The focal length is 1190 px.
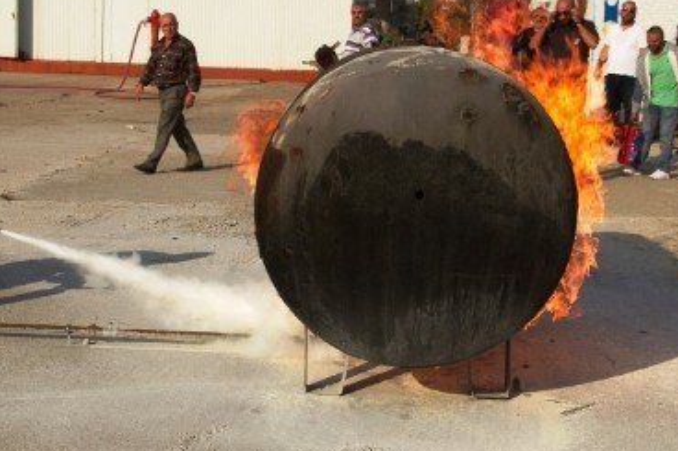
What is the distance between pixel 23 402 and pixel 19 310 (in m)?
1.81

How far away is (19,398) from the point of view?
5.80 m

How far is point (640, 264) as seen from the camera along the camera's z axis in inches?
362

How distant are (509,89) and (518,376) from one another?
5.91 feet

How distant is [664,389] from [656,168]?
27.8ft

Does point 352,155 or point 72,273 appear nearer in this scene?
point 352,155

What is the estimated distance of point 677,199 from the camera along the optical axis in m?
12.3

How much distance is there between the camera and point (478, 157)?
5.16 metres

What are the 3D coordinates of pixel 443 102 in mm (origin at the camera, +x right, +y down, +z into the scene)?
(445, -529, 5122)

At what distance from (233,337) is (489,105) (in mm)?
2334

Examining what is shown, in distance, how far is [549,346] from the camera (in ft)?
22.6

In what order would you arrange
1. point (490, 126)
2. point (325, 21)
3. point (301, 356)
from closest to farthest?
point (490, 126) → point (301, 356) → point (325, 21)

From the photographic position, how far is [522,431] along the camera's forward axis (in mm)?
5553

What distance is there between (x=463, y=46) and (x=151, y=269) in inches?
319

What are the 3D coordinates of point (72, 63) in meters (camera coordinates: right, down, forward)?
(-7.64, -4.66, 33.90)

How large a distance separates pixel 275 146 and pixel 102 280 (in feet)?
11.1

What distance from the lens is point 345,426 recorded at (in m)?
5.54

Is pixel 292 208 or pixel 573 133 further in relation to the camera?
pixel 573 133

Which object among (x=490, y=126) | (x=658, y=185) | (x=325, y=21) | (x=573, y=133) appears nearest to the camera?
(x=490, y=126)

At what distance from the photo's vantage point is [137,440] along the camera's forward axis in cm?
531

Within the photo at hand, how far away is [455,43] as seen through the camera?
1806cm

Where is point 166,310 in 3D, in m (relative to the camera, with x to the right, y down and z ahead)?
(-1.10, 0.54, 7.53)
